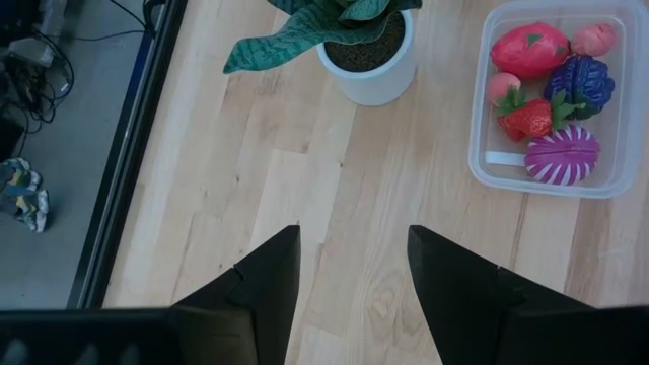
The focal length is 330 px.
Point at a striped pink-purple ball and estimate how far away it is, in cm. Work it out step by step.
Location: (562, 157)
Endpoints: (554, 132), (572, 183)
Size in the image = sqrt((572 - 554)**2 + (183 - 132)**2) = 54 px
Real size ~ 4.8 cm
Depth = focal length * real size / size in the image = 330 * 4.8 / 54 = 29.3 cm
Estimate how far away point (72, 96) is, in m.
1.838
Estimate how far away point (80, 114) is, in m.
1.803
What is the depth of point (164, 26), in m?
0.481
